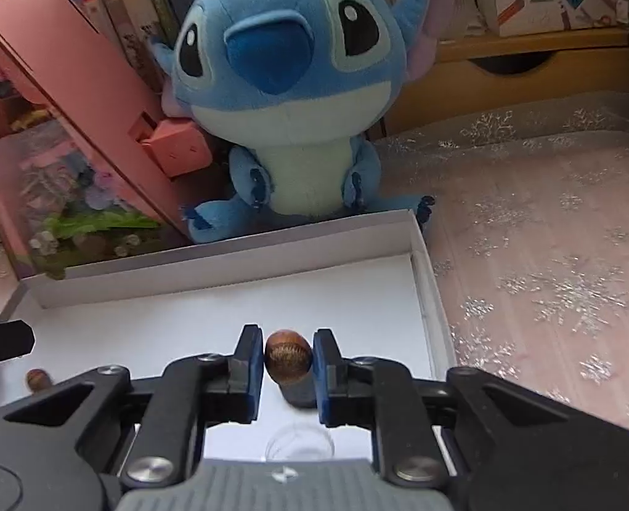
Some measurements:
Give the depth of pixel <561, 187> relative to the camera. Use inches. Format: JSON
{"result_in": 11.4}
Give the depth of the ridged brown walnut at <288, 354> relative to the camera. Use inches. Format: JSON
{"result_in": 5.4}
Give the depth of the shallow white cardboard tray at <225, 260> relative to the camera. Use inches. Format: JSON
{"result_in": 11.3}
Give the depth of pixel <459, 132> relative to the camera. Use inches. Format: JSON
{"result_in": 13.3}
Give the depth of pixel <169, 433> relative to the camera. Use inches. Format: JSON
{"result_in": 2.6}
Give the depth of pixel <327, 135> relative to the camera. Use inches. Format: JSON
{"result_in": 10.3}
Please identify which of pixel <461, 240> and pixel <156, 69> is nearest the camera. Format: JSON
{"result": "pixel <461, 240>"}
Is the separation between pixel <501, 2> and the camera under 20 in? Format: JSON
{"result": true}
